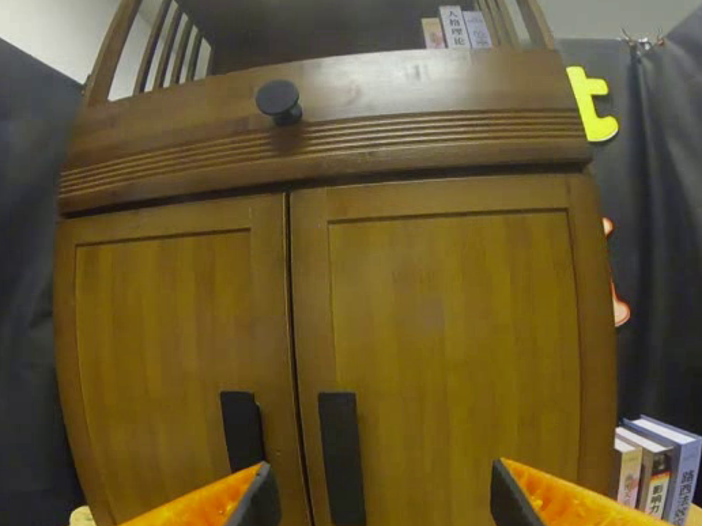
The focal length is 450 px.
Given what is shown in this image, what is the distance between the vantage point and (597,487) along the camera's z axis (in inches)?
12.35

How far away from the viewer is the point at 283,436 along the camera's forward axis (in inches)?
14.17

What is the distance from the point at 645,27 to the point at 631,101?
0.435 meters

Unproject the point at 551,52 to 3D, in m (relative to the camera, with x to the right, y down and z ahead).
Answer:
(0.204, -0.252, 0.371)

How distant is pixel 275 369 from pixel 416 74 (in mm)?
341

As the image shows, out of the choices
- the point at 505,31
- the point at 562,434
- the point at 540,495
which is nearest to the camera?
the point at 540,495

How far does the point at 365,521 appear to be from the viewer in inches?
12.55

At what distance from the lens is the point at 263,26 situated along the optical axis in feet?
2.455

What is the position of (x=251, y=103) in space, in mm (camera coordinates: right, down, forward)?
(-103, -182, 407)

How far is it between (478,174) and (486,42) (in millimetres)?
417

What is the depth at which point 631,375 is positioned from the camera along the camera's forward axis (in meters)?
0.889

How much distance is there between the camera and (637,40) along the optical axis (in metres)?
0.999

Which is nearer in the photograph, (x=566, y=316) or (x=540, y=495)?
(x=540, y=495)

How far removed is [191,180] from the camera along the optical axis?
401 millimetres

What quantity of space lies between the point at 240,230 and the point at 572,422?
14.16 inches

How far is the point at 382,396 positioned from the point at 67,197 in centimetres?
40.9

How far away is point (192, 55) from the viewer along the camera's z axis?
0.715 m

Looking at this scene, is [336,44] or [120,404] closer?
[120,404]

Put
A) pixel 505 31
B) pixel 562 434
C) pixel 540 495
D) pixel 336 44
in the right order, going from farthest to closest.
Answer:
pixel 336 44, pixel 505 31, pixel 562 434, pixel 540 495

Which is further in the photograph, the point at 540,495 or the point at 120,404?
the point at 120,404

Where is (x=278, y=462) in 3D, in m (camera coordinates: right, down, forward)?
(-0.069, 0.206, 0.358)

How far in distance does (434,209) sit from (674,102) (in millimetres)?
1008

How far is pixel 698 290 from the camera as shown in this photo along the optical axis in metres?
0.753
